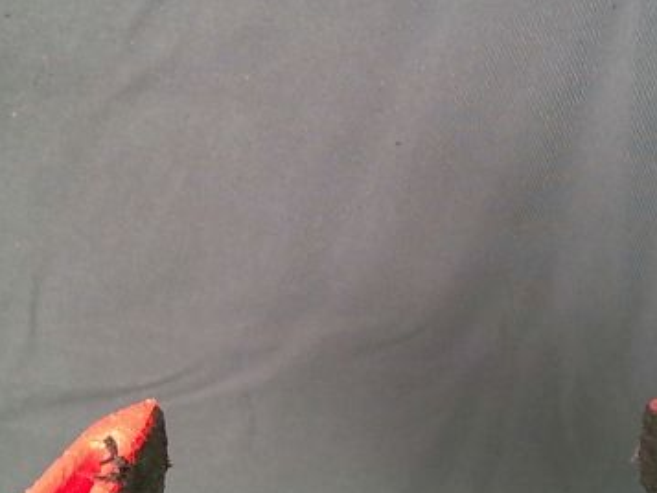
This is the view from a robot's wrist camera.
> At what distance from the camera does point <591, 293> appear? Round it.
9 inches.
> Can you tell me which is farther away, point <4, 2> or point <238, 447>?
Point <238, 447>.
> Range to point <622, 179>? Round it.
9 inches.
> What distance separates point <69, 249> from the camera? Round it.
9 inches.
> How far is point <622, 179> located from point <69, 416>? Round it.
8 inches.
